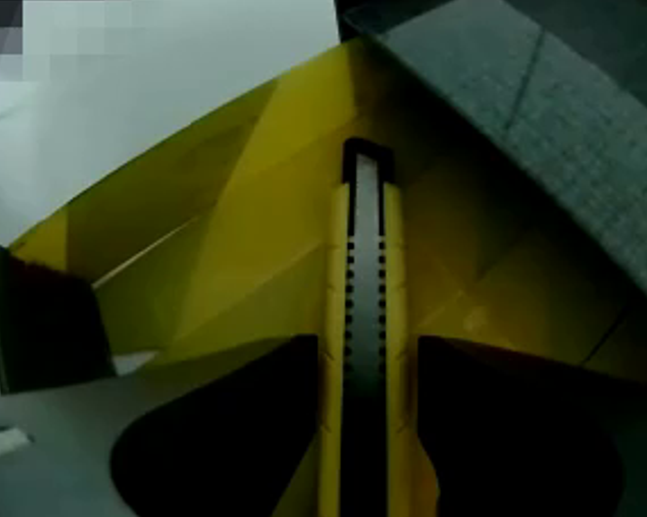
(1) Point to a yellow utility knife, then give the depth in centimetres. Not visible? Then just say 'not visible'.
Solution: (x=364, y=370), 11cm
